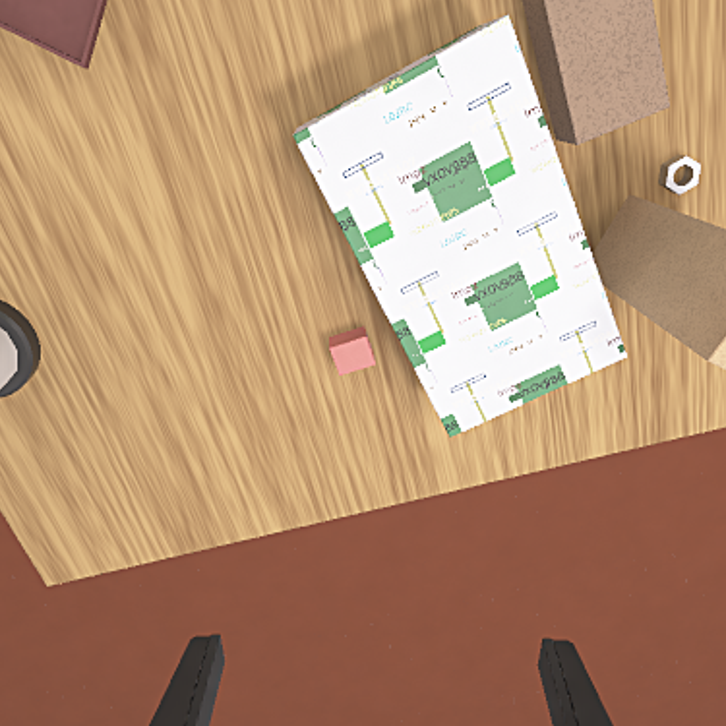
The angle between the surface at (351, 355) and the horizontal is 1 deg.
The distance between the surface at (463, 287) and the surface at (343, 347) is 4.9 inches.
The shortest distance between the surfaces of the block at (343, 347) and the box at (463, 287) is 1.1 inches.
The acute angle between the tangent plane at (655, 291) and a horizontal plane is 90 deg.
